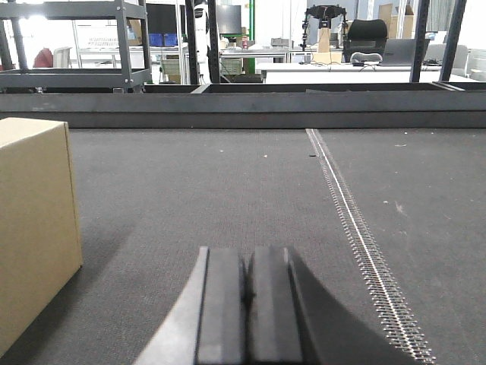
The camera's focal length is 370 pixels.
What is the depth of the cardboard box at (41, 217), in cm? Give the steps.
True span ≈ 16.7 cm
Edge pixels: (41, 120), (41, 311)
Span in the image = 311 - 120 = 191 px
Depth = focal length * true span / span in the image = 370 * 16.7 / 191 = 32.4 cm
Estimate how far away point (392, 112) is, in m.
0.867
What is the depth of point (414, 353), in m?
0.287
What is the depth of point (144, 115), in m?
0.921
